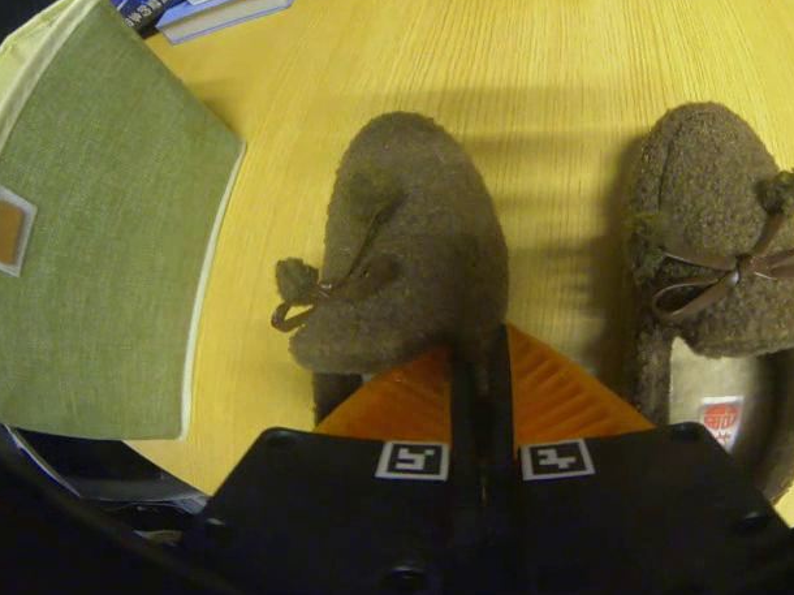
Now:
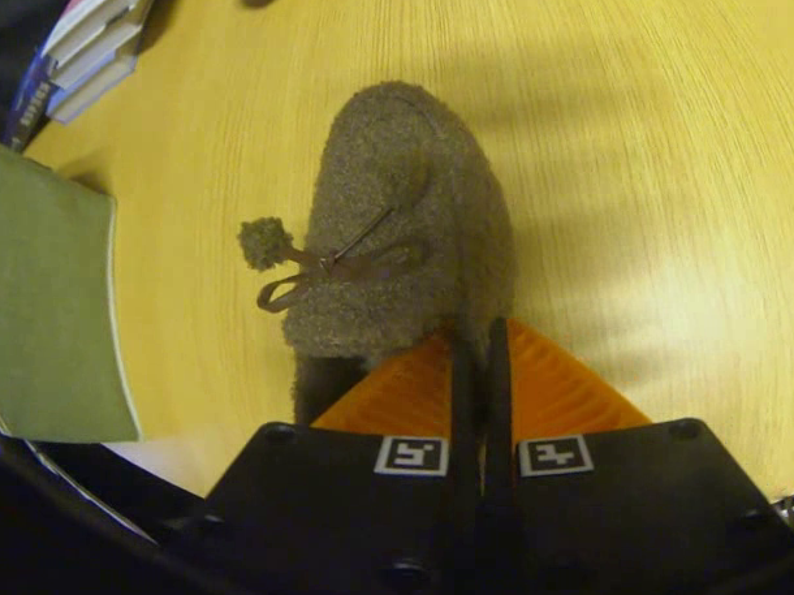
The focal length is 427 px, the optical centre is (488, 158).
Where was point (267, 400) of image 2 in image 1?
hidden
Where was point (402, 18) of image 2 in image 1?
[657, 40]
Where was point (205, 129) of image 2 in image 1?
[404, 93]
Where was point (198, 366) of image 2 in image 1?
hidden
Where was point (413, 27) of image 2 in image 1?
[669, 52]
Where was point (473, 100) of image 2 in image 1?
hidden
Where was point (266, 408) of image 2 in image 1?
hidden
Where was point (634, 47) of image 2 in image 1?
out of view
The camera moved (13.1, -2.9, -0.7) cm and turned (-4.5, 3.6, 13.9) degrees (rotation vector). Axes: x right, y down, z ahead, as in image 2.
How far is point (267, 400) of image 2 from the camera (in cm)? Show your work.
Match in image 1: hidden, so can't triangulate
Estimated depth ≈ 19.1 cm
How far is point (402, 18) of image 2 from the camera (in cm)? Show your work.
Match in image 1: (657, 40)
Lens distortion: too large to triangulate
Estimated depth ≈ 27.6 cm
